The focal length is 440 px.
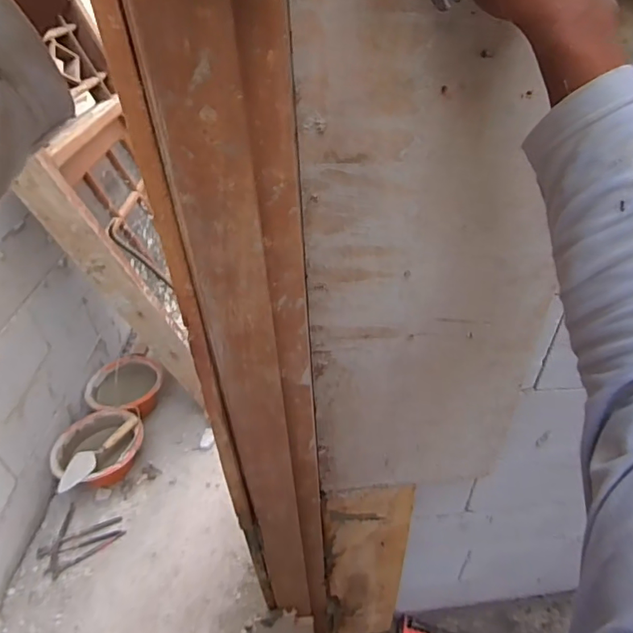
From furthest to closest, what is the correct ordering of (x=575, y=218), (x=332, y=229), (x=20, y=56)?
(x=332, y=229) → (x=575, y=218) → (x=20, y=56)

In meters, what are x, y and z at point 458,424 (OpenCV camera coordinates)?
(0.232, 0.170, 0.693)

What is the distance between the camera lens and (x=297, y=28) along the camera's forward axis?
332 millimetres

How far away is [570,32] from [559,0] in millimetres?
19

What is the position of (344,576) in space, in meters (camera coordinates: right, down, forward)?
(0.080, 0.566, 1.047)

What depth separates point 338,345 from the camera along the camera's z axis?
578 mm

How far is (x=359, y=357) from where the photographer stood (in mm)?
593

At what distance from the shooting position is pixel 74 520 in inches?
66.07

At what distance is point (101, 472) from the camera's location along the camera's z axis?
65.05 inches

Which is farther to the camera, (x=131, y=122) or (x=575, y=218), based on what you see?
(x=131, y=122)

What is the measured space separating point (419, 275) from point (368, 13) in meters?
0.274

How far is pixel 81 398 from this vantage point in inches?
73.24

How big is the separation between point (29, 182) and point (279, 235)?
1125mm

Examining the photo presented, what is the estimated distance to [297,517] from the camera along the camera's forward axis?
0.804 metres

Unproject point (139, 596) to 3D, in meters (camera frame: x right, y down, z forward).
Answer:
(-0.480, 0.795, 1.486)

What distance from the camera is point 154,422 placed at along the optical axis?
185.5 centimetres

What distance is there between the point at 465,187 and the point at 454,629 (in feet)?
4.777

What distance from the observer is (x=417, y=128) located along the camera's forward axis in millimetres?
379

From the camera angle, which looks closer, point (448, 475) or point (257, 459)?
point (257, 459)

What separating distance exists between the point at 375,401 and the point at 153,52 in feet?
1.641

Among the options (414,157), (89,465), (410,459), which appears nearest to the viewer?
(414,157)

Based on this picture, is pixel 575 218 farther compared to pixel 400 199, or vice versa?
pixel 400 199

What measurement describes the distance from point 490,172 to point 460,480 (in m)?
0.641
